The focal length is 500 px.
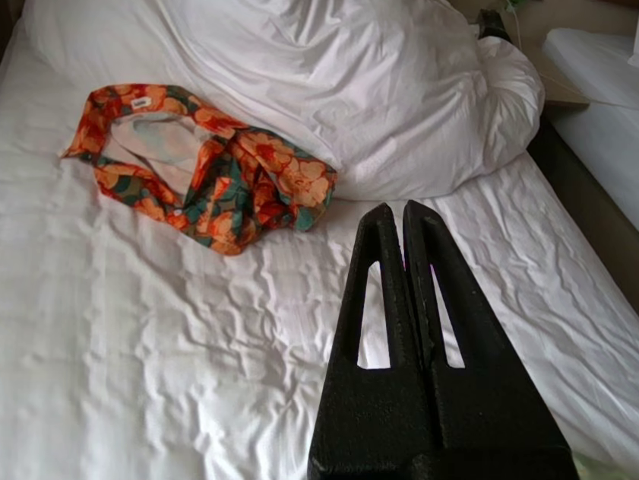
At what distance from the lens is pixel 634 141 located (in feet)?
4.86

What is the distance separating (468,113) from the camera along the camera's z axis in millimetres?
931

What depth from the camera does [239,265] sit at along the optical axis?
806 millimetres

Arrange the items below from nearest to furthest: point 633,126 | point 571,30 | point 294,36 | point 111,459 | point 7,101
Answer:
point 111,459 → point 294,36 → point 7,101 → point 633,126 → point 571,30

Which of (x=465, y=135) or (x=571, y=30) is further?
(x=571, y=30)

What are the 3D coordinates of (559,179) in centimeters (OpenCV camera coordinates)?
(94.7, -24.1, 186.6)

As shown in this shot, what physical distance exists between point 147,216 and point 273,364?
332mm

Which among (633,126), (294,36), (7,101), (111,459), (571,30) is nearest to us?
(111,459)

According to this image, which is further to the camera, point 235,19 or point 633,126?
point 633,126

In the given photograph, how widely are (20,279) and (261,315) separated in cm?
33.6

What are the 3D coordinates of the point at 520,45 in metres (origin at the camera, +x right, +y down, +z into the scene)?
(0.780, -0.758, 1.849)

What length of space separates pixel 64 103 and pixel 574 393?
1.03 meters

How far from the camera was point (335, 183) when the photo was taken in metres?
0.84

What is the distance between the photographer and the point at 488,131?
0.99 metres

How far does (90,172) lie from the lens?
0.86 metres

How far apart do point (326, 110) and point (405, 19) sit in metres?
0.21

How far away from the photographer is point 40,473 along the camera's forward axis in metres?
0.56

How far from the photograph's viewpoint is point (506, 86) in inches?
44.24

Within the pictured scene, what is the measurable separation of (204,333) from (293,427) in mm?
184

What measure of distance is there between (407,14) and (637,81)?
4.059ft

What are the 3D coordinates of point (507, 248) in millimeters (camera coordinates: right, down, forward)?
(368, 16, 937)

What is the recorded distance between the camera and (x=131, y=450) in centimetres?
58.9

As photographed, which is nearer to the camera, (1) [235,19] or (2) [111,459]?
(2) [111,459]
